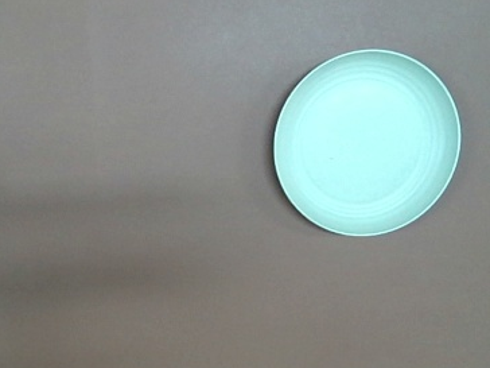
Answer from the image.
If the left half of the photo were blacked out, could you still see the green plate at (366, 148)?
yes
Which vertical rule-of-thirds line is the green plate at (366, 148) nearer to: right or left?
right
